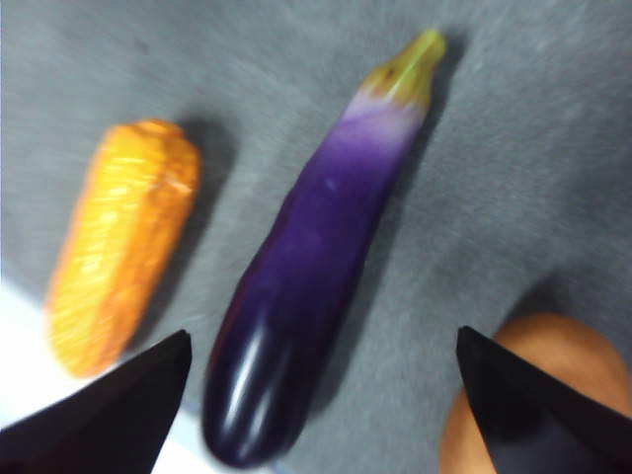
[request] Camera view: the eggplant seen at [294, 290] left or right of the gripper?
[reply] left
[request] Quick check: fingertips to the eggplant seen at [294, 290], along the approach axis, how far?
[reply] around 4.9 centimeters
